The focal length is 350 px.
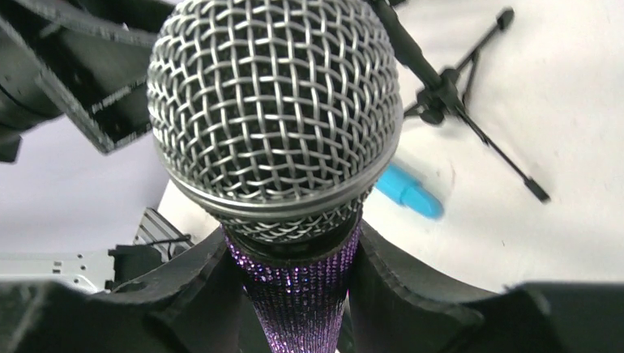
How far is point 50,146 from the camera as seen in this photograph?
0.660 metres

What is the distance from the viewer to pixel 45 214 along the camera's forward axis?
71.8 centimetres

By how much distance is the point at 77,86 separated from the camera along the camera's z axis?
17.1 centimetres

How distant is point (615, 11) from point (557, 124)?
0.342ft

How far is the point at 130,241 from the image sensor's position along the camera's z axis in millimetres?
857

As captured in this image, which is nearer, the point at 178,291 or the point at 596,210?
the point at 178,291

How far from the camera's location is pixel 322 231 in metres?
0.083

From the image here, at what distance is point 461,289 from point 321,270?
4.1cm

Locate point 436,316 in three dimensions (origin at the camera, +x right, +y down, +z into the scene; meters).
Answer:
(0.018, 0.020, 0.051)

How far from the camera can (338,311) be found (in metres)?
0.129

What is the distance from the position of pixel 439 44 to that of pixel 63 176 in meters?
0.741

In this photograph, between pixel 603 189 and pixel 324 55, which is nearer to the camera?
pixel 324 55

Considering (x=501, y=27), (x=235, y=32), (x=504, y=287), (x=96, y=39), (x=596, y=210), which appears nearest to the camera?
(x=235, y=32)

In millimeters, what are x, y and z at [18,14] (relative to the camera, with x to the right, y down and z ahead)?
(-134, -74, 153)

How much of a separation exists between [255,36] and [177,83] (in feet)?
0.057

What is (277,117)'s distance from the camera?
63 mm

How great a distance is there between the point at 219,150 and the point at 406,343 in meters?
0.051

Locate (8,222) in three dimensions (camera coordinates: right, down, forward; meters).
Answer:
(-0.622, 0.094, 0.687)

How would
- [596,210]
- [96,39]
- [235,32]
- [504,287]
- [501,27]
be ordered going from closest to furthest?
[235,32], [96,39], [596,210], [504,287], [501,27]

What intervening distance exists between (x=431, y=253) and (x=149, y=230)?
2.091 feet

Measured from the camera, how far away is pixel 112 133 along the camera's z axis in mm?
183

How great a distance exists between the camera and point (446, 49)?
0.400m

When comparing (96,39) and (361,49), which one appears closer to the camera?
(361,49)
